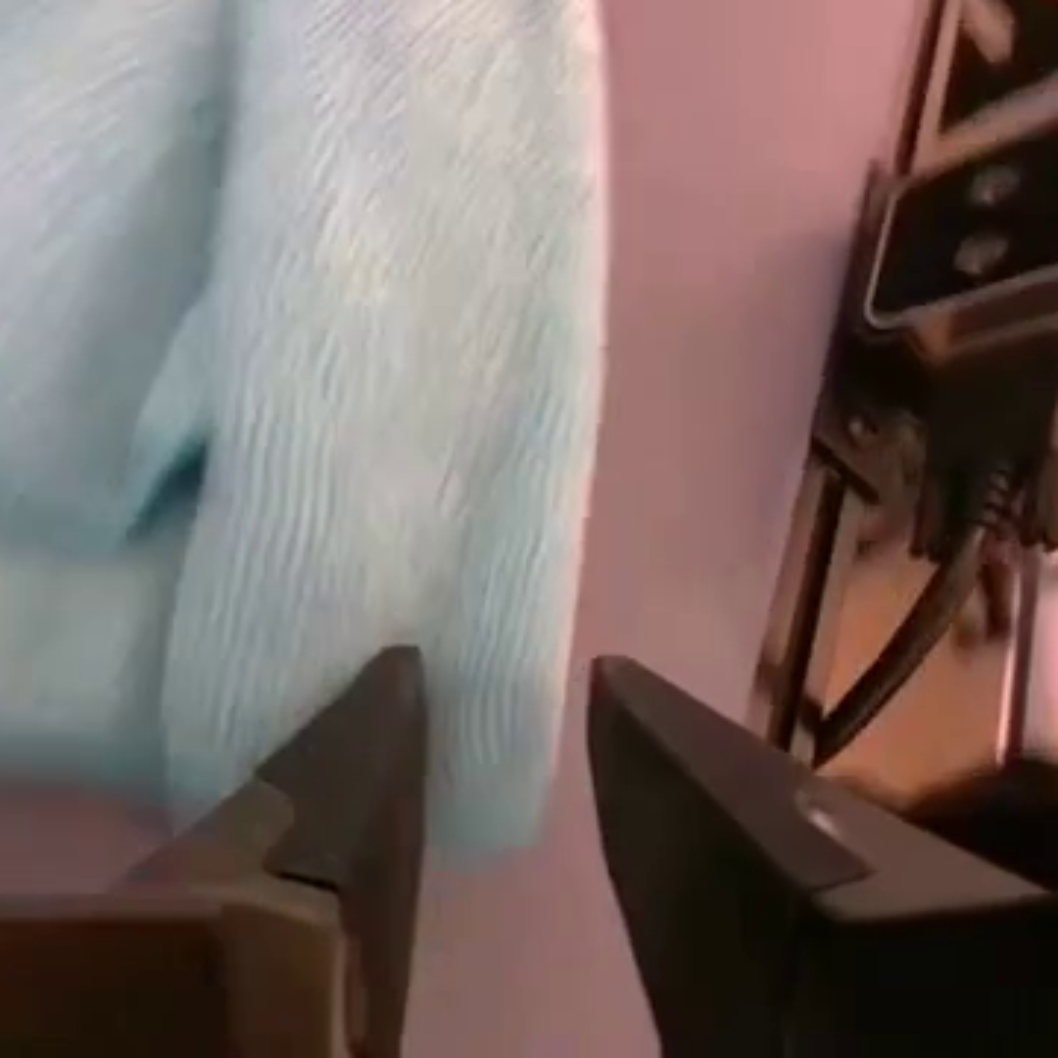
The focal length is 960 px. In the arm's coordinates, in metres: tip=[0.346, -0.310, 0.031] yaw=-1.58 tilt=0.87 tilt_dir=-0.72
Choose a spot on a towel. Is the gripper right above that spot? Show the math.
Towel: pixel (39, 318)
Where the gripper would land: (492, 705)
Gap right in the picture ≈ -0.050 m
Gap up in the picture ≈ 0.041 m
Picture right, in the arm's axes = (cos(yaw), sin(yaw)) = (cos(-1.58), sin(-1.58)) = (-0.009, -1.000)
Picture up, in the arm's axes = (-sin(yaw), cos(yaw)) = (1.000, -0.009)
Move = gap right × picture right + gap up × picture up = -0.050 × (-0.009, -1.000) + 0.041 × (1.000, -0.009) = (0.041, 0.050) m
Target = tip + move = (0.346, -0.310) + (0.041, 0.050) = (0.387, -0.260) m
Distance to move = √(0.041² + 0.050²) = 0.065 m
Lined up (within 0.02 m)? 0.065 ≥ 0.02, so no
